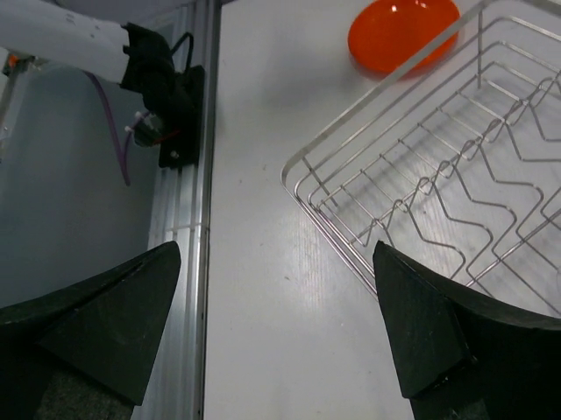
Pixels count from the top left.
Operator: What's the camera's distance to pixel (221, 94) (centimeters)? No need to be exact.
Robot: It's 59 cm away.
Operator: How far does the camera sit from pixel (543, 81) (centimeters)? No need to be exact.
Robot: The camera is 40 cm from pixel (543, 81).
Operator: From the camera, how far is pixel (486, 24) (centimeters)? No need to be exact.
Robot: The camera is 46 cm from pixel (486, 24).
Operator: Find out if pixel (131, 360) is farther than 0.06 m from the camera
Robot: Yes
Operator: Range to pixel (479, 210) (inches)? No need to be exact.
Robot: Depth: 15 in.
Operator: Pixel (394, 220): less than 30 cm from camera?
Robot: No
